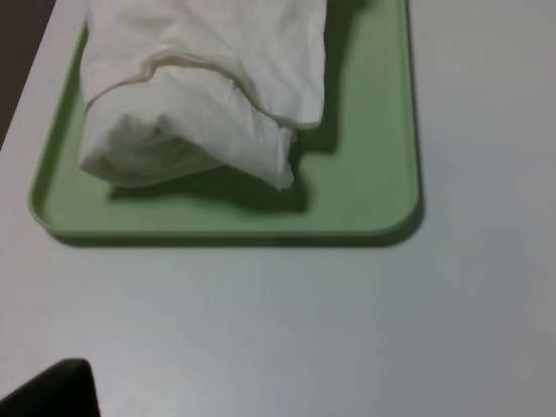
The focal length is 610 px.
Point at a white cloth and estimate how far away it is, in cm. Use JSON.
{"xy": [196, 96], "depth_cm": 37.5}
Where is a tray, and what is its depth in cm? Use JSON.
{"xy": [355, 196], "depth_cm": 41.3}
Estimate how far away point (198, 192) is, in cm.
41.6
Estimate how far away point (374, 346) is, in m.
0.361
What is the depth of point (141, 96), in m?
0.372
